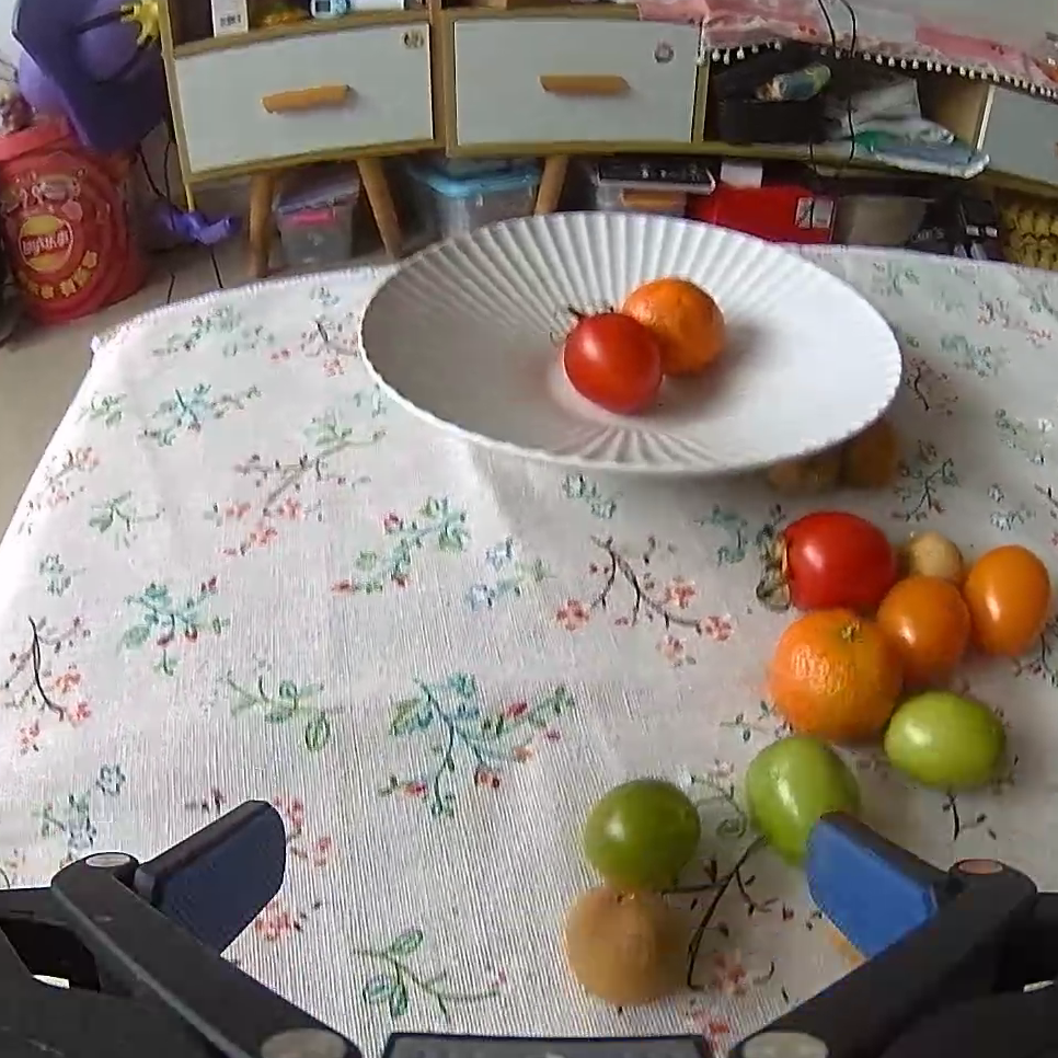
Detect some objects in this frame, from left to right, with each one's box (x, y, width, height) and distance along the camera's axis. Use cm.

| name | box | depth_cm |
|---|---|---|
| white plate | [361, 212, 540, 262] | 31.9 |
| red tomato | [563, 312, 101, 102] | 28.6 |
| brown round fruit | [564, 885, 118, 120] | 15.9 |
| green cherry tomato | [583, 779, 118, 111] | 17.7 |
| green cherry tomato | [744, 736, 117, 127] | 18.4 |
| brown round fruit | [764, 450, 78, 44] | 28.0 |
| red tomato | [781, 511, 116, 102] | 22.8 |
| brown round fruit | [843, 419, 56, 69] | 28.1 |
| orange cherry tomato | [876, 576, 97, 111] | 21.7 |
| green cherry tomato | [884, 691, 121, 100] | 19.4 |
| brown round fruit | [900, 531, 66, 54] | 23.7 |
| orange cherry tomato | [964, 545, 87, 111] | 22.3 |

